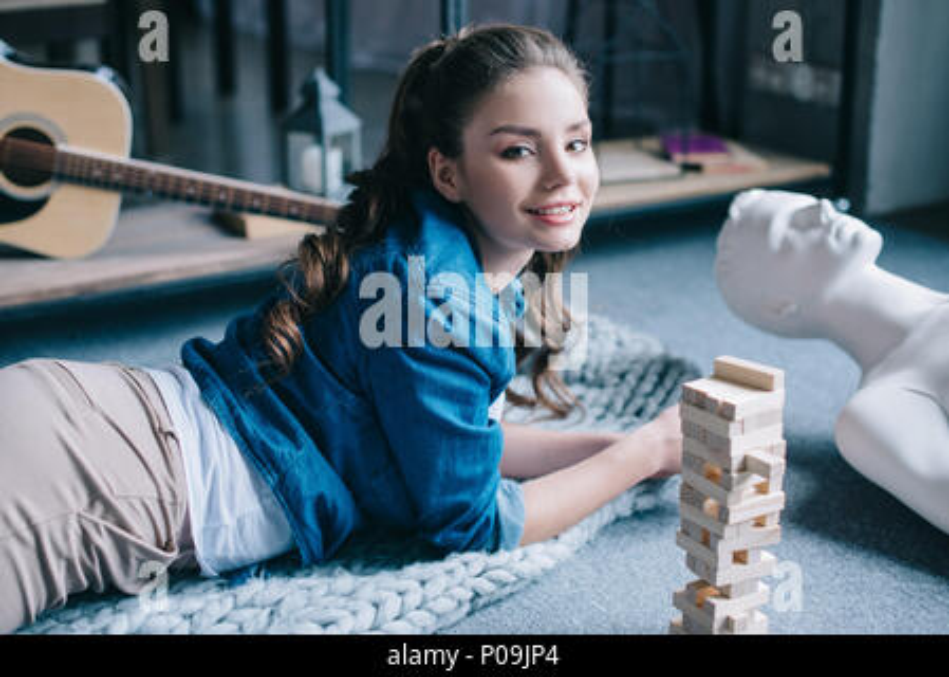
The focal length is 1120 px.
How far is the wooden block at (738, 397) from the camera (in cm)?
85.5
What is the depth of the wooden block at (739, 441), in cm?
86.4
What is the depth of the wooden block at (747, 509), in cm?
87.8
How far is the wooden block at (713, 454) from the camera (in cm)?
87.2
